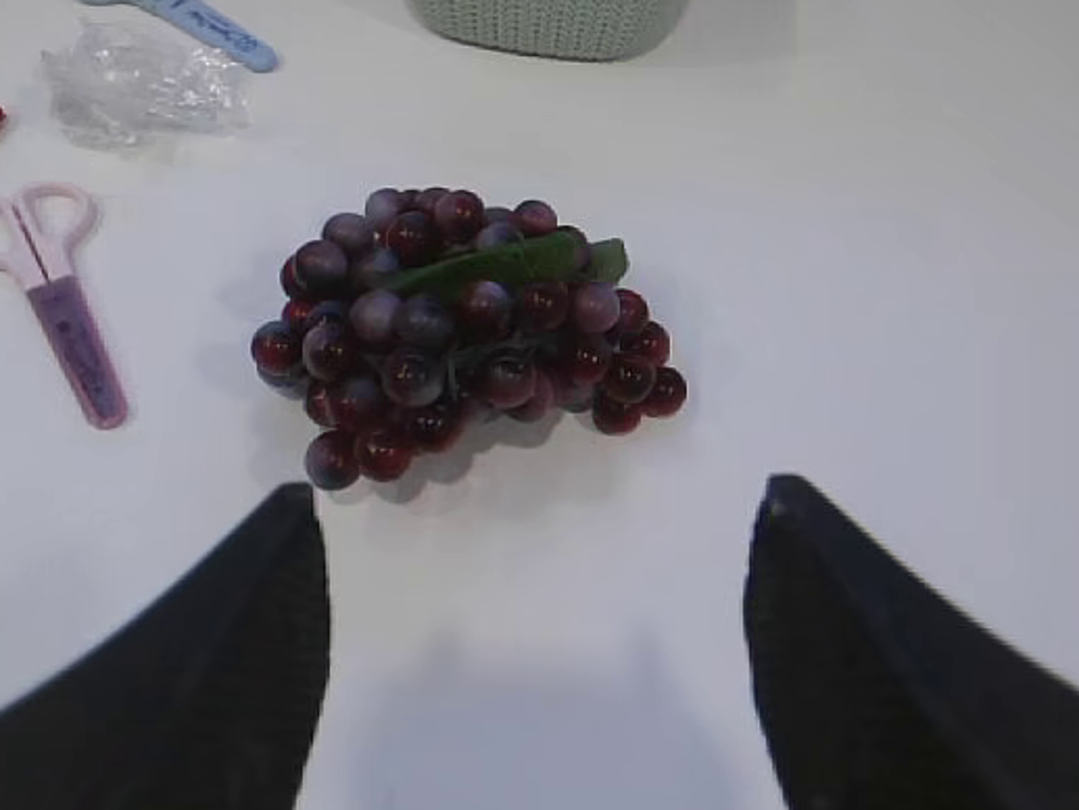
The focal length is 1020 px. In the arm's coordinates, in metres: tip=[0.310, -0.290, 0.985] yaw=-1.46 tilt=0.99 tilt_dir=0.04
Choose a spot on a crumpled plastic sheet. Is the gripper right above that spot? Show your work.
Crumpled plastic sheet: at (145, 82)
Going straight down, the gripper lands at: (446, 774)
Error right in the image ≈ -0.145 m
Error up in the image ≈ 0.294 m
Image right, in the arm's axes = (cos(yaw), sin(yaw)) = (cos(-1.46), sin(-1.46)) = (0.111, -0.994)
Image up, in the arm's axes = (-sin(yaw), cos(yaw)) = (0.994, 0.111)
Move = error right × image right + error up × image up = -0.145 × (0.111, -0.994) + 0.294 × (0.994, 0.111) = (0.276, 0.177) m
Target = tip + move = (0.310, -0.290) + (0.276, 0.177) = (0.586, -0.113) m
Length of the move = √(0.276² + 0.177²) = 0.328 m
Lined up (within 0.02 m)? 0.328 ≥ 0.02, so no
